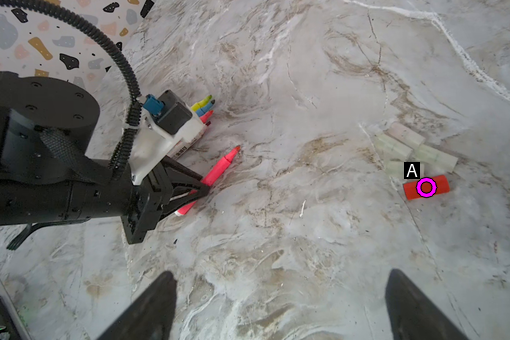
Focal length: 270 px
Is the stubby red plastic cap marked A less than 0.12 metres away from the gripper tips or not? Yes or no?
No.

